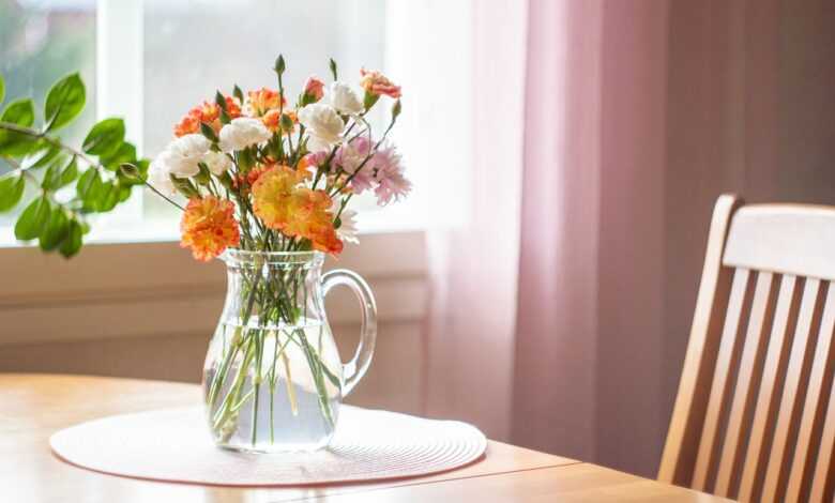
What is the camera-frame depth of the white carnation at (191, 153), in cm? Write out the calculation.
Edge pixels: (188, 134), (188, 177)
Actual size across the view ≈ 3.6 cm
Apparent size = 177 - 134 = 43 px
Focal length ≈ 1920 px
Depth = focal length × actual size / apparent size = 1920 × 3.6 / 43 = 160.7 cm
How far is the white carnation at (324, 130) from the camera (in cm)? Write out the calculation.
Edge pixels: (321, 102), (321, 151)
Actual size across the view ≈ 4.1 cm
Apparent size = 151 - 102 = 49 px
Depth = focal length × actual size / apparent size = 1920 × 4.1 / 49 = 160.7 cm
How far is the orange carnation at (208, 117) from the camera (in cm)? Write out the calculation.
Edge pixels: (174, 126), (241, 113)
Actual size across the view ≈ 6.0 cm
Apparent size = √((241 - 174)² + (126 - 113)²) = 68 px
Depth = focal length × actual size / apparent size = 1920 × 6.0 / 68 = 169.4 cm
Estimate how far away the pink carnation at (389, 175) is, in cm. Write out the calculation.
Edge pixels: (378, 150), (398, 200)
Actual size across the view ≈ 4.7 cm
Apparent size = √((398 - 378)² + (200 - 150)²) = 54 px
Depth = focal length × actual size / apparent size = 1920 × 4.7 / 54 = 167.1 cm
